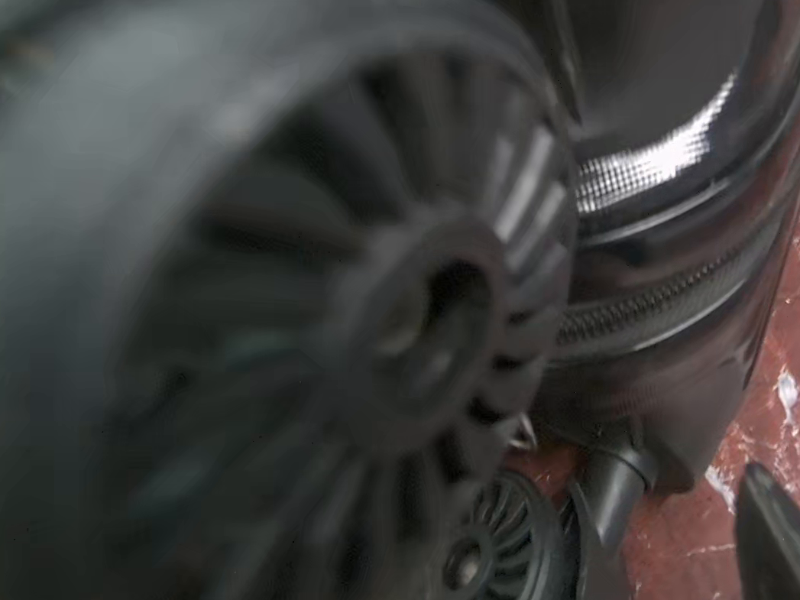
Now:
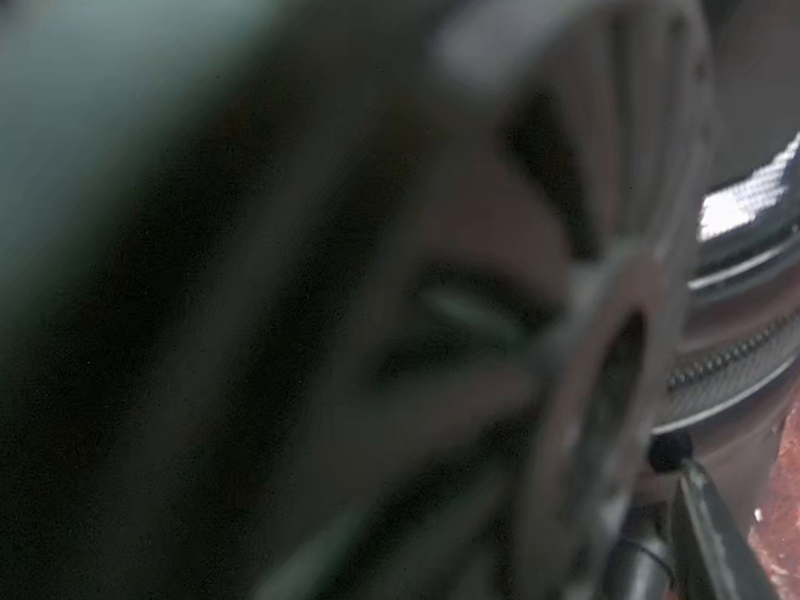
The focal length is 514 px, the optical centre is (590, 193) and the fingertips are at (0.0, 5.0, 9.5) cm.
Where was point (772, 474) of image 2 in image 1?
[749, 364]
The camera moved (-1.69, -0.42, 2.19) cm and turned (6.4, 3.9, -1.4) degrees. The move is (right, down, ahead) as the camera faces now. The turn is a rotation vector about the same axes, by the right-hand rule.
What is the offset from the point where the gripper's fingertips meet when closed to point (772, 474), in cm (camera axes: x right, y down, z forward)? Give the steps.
In image 1: (749, 364)
Lens distortion: small
With the camera's turn undone = (749, 364) rotated by (-6.4, -3.9, 1.4) degrees = (713, 430)
Disparity in x = 713 - 772 = -59 px
Pixels from centre = 713 - 590 = 123 px
Depth = (focal length * move right - pixels from centre * move ahead) / disparity = (514 * (-1.69) - 123 * 2.19) / (-59) = (-868.66 - 269.37) / (-59) = -1138.03 / (-59) = 19.3 cm
Right of the camera: about 6.8 cm
Down from the camera: about 9.9 cm
Offset = (right, down, depth) - fingertips = (6.8, 9.9, 19.3) - (0.0, 5.0, 9.5) = (6.8, 4.9, 9.8) cm
Would closing now pinch that exact spot? no
